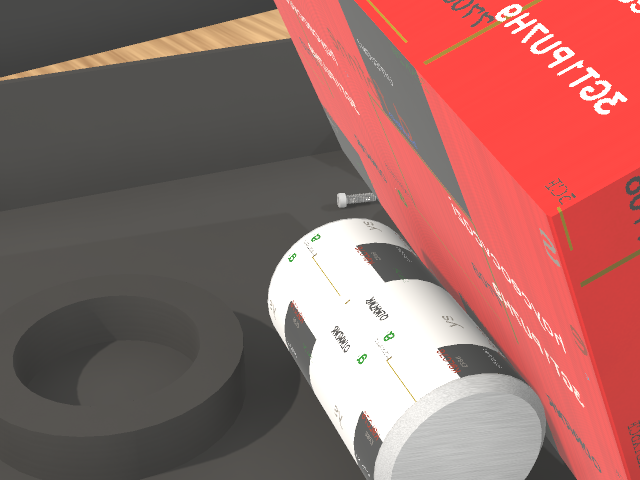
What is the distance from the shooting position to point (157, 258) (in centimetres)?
57.3

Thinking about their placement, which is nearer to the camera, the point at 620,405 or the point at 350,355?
the point at 620,405

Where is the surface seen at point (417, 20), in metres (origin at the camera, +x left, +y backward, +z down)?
(-0.027, -0.312, -0.060)

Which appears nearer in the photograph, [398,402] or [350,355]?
[398,402]

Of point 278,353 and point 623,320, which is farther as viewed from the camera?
point 278,353

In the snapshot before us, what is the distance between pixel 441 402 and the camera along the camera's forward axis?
37.7 centimetres

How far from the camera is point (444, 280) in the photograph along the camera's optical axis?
475 millimetres

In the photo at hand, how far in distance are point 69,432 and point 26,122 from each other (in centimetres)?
22.7

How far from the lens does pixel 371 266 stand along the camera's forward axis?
440 mm

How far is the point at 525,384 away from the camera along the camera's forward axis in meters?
0.391

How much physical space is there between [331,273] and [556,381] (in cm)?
12.1

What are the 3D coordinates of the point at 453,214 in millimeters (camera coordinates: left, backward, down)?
(-43, -364, -8)

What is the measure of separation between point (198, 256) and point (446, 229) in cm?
20.7

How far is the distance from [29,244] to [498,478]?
0.955ft

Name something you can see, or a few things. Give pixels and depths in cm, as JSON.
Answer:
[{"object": "bolt", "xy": [354, 198], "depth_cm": 61.3}]

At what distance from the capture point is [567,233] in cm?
25.3

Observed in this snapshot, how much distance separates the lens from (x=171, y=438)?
0.433 meters

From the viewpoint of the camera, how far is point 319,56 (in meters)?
0.475
